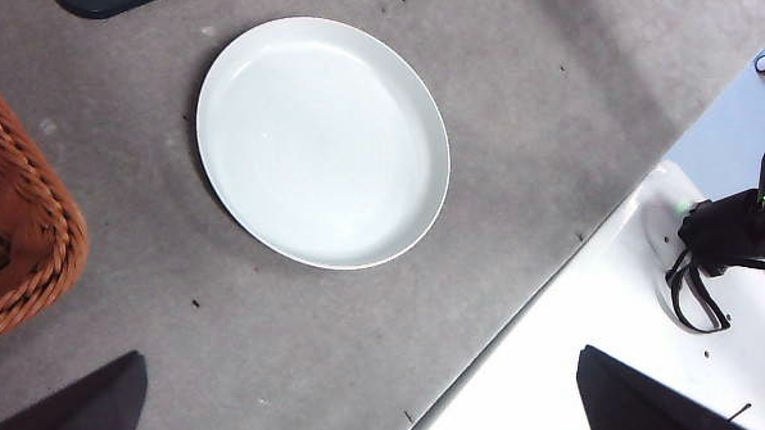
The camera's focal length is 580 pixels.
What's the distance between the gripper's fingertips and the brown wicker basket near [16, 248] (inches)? 10.4in
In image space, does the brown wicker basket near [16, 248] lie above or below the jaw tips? above
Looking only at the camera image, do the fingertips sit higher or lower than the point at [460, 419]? higher
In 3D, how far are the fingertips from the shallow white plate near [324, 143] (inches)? 12.3in
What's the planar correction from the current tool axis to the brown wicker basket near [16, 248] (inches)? 7.3in left, 2.0in down
